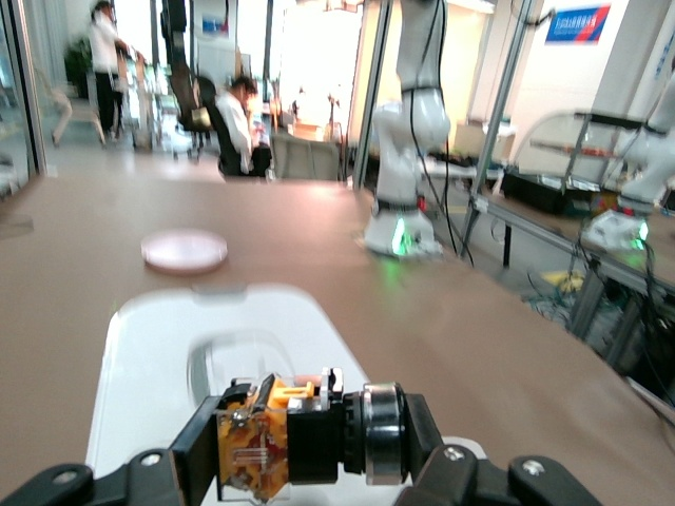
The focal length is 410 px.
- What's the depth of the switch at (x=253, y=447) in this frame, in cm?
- Depth: 13.0 centimetres.
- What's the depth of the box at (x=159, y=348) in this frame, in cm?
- Depth: 41.0 centimetres.
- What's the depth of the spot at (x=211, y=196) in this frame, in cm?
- Depth: 141.4 centimetres.
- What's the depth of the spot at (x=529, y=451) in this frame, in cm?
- Depth: 54.8 centimetres.
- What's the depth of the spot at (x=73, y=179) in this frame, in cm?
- Depth: 139.4 centimetres.
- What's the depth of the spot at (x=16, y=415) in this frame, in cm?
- Depth: 49.1 centimetres.
